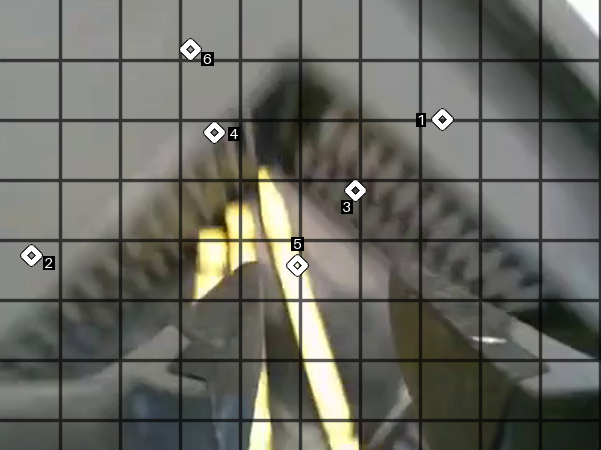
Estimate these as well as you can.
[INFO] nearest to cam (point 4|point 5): point 4
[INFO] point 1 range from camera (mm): 181
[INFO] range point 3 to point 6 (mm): 80
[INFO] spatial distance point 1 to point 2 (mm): 150
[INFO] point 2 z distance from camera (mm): 152
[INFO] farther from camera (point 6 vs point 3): point 6
